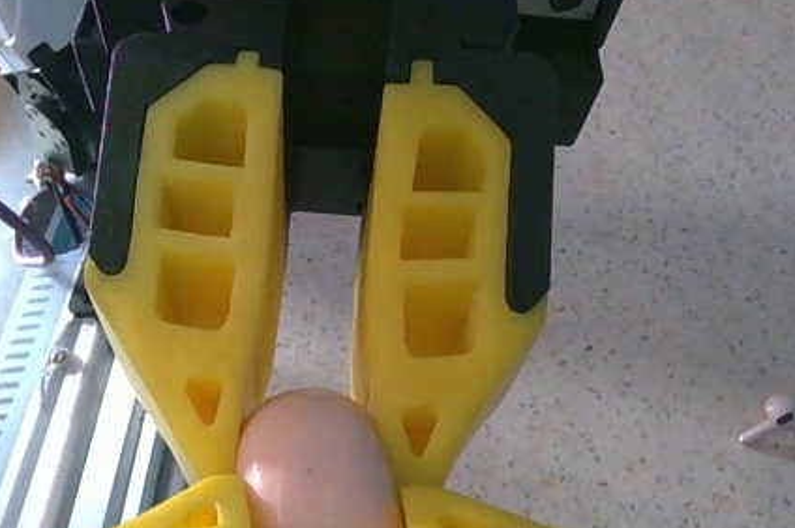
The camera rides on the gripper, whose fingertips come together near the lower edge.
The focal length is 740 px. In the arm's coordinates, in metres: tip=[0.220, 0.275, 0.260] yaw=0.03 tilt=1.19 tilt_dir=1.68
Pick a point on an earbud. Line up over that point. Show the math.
Earbud: at (782, 410)
Going straight down, the gripper lands at: (336, 523)
Error right in the picture ≈ 0.157 m
Error up in the picture ≈ 0.126 m
Picture right, in the arm's axes = (cos(yaw), sin(yaw)) = (cos(0.03), sin(0.03)) = (1.000, 0.030)
Picture up, in the arm's axes = (-sin(yaw), cos(yaw)) = (-0.030, 1.000)
Move = error right · picture right + error up · picture up = 0.157 · (1.000, 0.030) + 0.126 · (-0.030, 1.000) = (0.153, 0.131) m
New position = tip + move = (0.220, 0.275) + (0.153, 0.131) = (0.373, 0.406) m
Distance to move = √(0.153² + 0.131²) = 0.201 m
Lined up before the move (within 0.02 m)? 0.201 ≥ 0.02, so no
